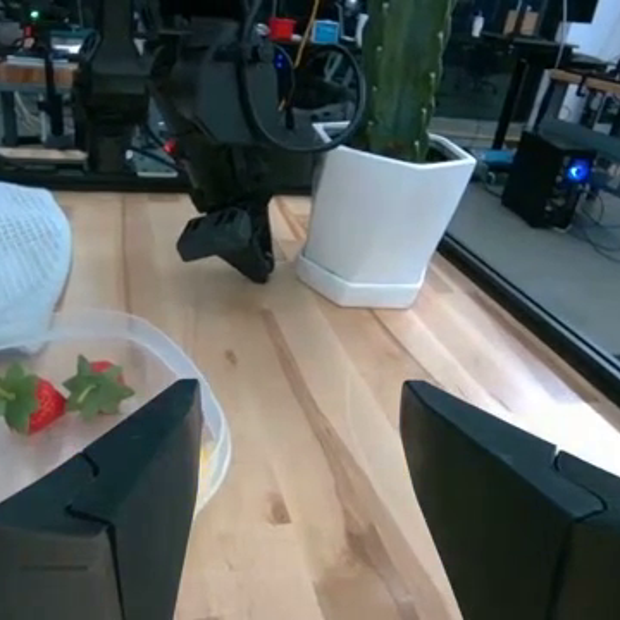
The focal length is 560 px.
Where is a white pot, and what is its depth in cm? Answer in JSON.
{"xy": [386, 200], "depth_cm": 43.2}
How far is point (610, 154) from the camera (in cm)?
297.0
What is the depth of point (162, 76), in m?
0.38
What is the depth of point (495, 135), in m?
4.11
